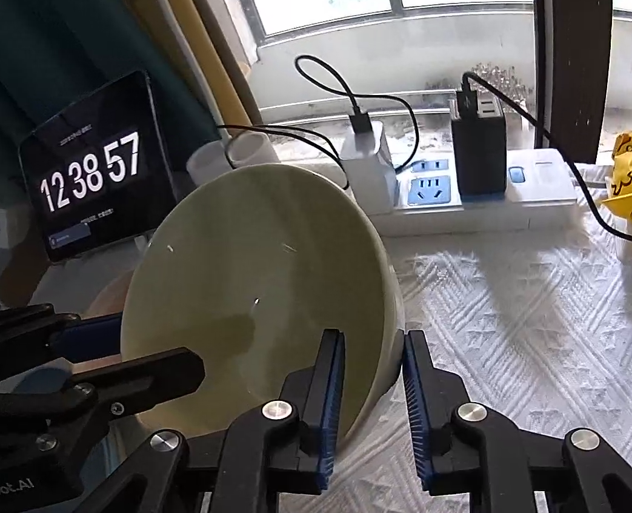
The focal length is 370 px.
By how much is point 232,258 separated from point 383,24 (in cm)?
169.9

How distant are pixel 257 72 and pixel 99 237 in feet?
5.598

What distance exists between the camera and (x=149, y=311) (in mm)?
152

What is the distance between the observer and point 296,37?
5.332 feet

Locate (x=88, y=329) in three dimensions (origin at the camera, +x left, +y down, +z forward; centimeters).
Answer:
(10.3, 3.3, 14.3)

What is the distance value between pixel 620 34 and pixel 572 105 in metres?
1.519

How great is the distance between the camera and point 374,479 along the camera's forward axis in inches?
7.22

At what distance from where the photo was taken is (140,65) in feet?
1.038

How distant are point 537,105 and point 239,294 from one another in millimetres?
401

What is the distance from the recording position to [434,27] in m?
1.378

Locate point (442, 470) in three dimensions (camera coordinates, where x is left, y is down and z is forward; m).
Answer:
(-0.024, 0.045, 0.065)

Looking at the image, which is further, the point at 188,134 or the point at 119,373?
the point at 188,134

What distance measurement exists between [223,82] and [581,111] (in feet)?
1.233

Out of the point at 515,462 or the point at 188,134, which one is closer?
the point at 515,462

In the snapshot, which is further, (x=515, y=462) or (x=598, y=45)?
(x=598, y=45)

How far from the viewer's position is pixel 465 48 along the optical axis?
4.505 feet

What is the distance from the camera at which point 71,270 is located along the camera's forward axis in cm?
41.9

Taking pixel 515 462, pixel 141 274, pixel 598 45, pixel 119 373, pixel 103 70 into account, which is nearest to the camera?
pixel 515 462

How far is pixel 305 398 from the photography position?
0.288ft

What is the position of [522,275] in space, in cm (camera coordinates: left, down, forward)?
(-14.2, 1.5, 23.0)

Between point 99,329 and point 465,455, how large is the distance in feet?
0.499

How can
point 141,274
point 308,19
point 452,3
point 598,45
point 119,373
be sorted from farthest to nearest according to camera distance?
point 308,19 → point 452,3 → point 598,45 → point 141,274 → point 119,373

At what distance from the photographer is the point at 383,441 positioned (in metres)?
0.197
